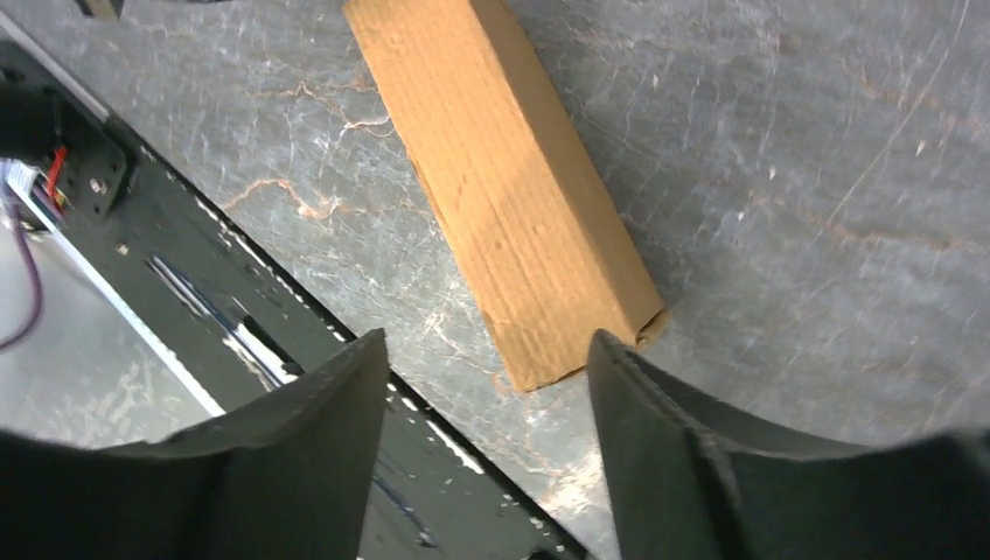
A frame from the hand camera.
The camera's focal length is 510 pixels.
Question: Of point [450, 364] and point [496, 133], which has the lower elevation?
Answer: Point [450, 364].

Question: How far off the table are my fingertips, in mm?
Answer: 137 millimetres.

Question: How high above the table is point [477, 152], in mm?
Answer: 95 millimetres.

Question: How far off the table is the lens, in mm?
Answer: 274 millimetres.

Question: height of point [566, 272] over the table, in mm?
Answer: 95 millimetres.

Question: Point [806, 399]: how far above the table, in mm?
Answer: 0 millimetres.

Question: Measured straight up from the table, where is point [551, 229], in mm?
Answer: 95 millimetres.

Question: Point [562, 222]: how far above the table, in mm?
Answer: 95 millimetres.

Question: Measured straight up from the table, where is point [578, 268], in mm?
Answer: 95 millimetres.

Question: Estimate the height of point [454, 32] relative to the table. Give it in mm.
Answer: 94 millimetres.

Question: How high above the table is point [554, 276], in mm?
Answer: 95 millimetres.

